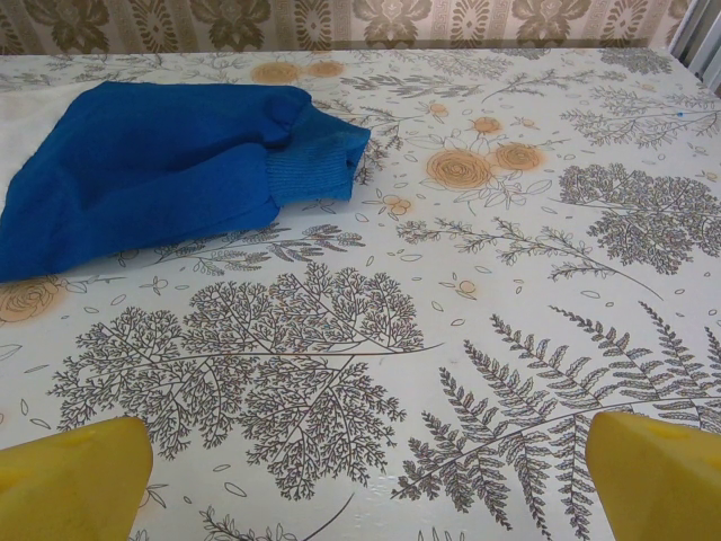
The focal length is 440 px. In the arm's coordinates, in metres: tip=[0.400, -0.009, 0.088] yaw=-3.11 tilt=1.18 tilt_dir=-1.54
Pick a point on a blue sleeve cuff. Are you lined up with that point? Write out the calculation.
Blue sleeve cuff: pixel (321, 152)
Going straight down, the gripper lands at: (369, 523)
Error right in the image ≈ -0.021 m
Error up in the image ≈ 0.158 m
Image right, in the arm's axes = (cos(yaw), sin(yaw)) = (cos(-3.11), sin(-3.11)) = (-1.000, -0.032)
Image up, in the arm's axes = (-sin(yaw), cos(yaw)) = (0.032, -1.000)
Move = error right × image right + error up × image up = -0.021 × (-1.000, -0.032) + 0.158 × (0.032, -1.000) = (0.026, -0.157) m
New position = tip + move = (0.400, -0.009) + (0.026, -0.157) = (0.426, -0.166) m
Distance to move = √(0.026² + (-0.157)²) = 0.159 m
Lined up (within 0.02 m)? 0.159 ≥ 0.02, so no
